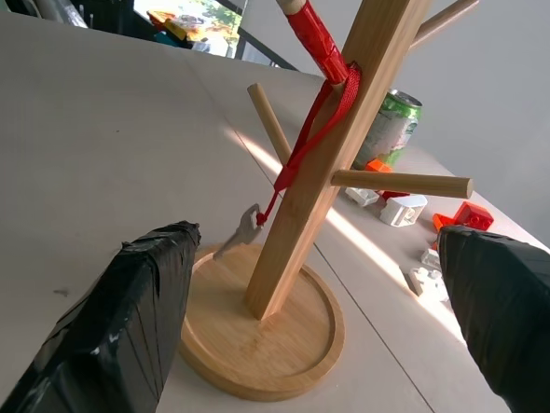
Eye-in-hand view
Using depth, how far is pixel (303, 240) from pixel (252, 348)? Answer in m. -> 0.076
So how far away from us is pixel (311, 149) in this picture? Answer in m. -> 0.189
Which is nearer to the camera, would you say: pixel (448, 209) or pixel (252, 348)? -> pixel (252, 348)
Let me know the depth of pixel (318, 311). Answer in m. -> 0.272
Of the two, pixel (382, 146) and pixel (333, 377), which is closest to the camera? -> pixel (333, 377)
Distance from pixel (333, 377) to pixel (318, 311)? Answer in m. -> 0.047
How far off is pixel (303, 240) from whoever took this picture? Answer in m. -> 0.219
